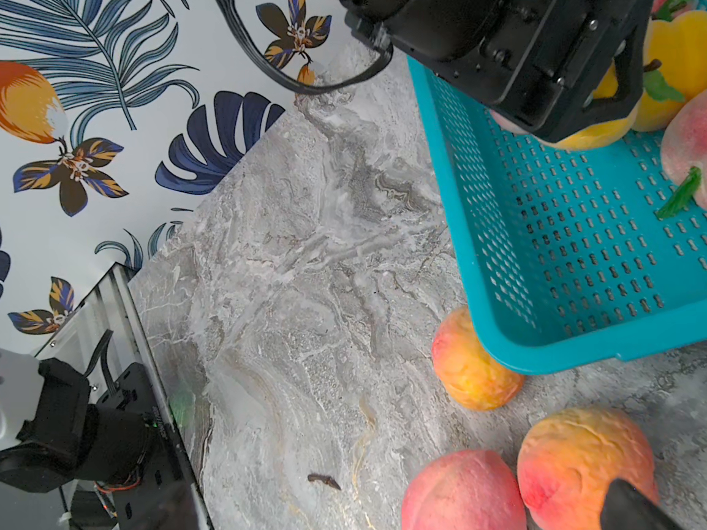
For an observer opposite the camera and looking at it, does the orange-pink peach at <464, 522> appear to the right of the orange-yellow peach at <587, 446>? yes
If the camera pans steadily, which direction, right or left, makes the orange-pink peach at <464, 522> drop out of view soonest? left
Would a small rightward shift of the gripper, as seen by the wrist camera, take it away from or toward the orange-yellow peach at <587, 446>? toward
